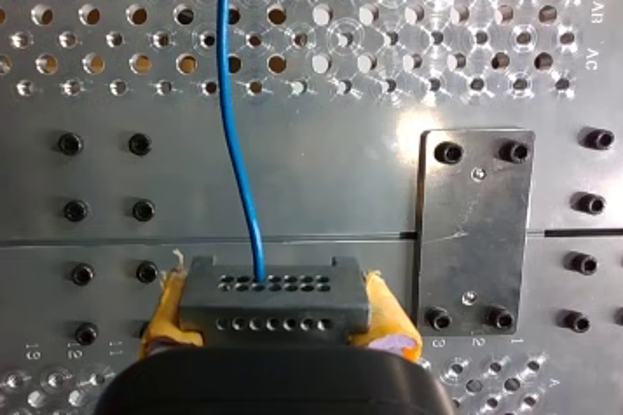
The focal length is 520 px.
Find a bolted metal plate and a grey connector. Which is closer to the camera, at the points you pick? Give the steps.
Bolted metal plate: at (473, 231), depth ≈ 24.9 cm
Grey connector: at (304, 293), depth ≈ 11.5 cm
Depths: 11.5 < 24.9
Answer: grey connector
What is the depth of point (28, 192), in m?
0.24
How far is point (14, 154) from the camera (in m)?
0.24
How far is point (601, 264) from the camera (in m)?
0.26
